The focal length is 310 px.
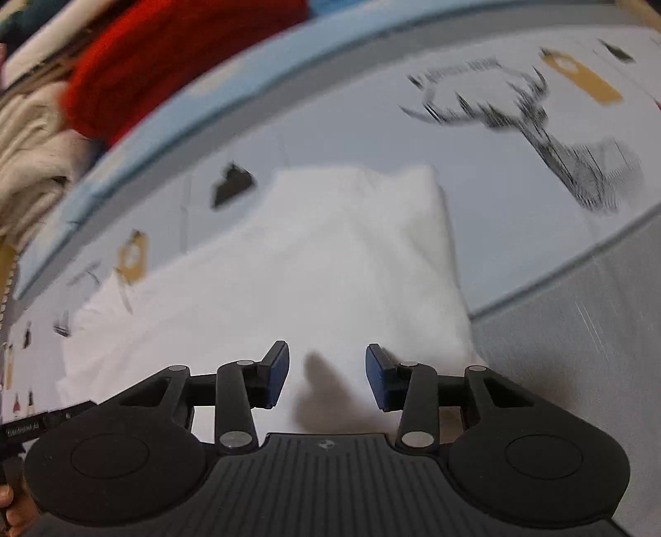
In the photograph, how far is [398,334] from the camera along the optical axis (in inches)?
7.46

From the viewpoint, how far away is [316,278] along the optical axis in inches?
9.25

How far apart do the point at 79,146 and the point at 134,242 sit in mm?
456

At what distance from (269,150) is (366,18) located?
32.2cm

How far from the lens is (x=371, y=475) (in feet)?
0.155

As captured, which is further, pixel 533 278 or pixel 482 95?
pixel 482 95

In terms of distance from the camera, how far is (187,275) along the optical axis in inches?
11.36

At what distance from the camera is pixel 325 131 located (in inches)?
12.00

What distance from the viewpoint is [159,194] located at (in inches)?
14.94

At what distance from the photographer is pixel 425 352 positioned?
0.176m

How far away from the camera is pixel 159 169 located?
417 mm

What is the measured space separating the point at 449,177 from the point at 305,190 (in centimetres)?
12.9

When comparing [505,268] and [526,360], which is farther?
[505,268]

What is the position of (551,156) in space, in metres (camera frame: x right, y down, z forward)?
(0.194, -0.105, 0.200)

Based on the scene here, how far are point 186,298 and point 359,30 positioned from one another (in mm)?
462

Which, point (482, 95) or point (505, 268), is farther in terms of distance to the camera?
point (482, 95)

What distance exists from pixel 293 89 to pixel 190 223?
23.1cm

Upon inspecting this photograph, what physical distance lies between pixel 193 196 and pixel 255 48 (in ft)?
1.157

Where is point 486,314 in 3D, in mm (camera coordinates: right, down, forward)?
(102, 24, 179)

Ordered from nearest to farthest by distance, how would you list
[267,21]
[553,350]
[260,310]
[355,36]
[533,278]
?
[553,350]
[533,278]
[260,310]
[355,36]
[267,21]

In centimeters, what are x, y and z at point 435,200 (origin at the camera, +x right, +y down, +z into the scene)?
(8.4, -6.0, 22.5)

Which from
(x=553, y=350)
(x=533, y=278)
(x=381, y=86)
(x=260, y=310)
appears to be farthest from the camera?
(x=381, y=86)

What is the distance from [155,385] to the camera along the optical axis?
0.078m
